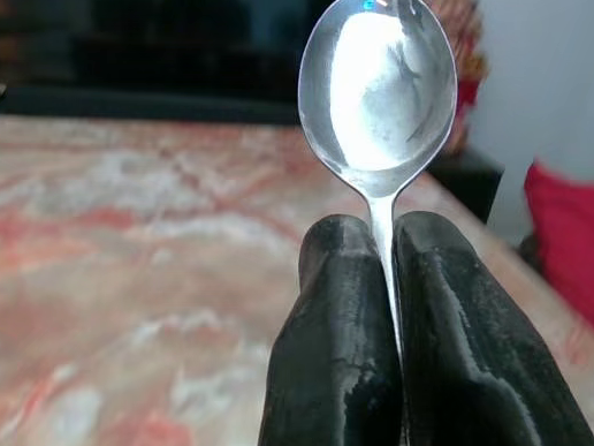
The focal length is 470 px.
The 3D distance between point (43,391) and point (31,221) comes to 232 mm.
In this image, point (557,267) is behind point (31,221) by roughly 374 mm.
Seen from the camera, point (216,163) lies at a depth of 644 mm.
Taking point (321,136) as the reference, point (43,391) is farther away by 153 mm.
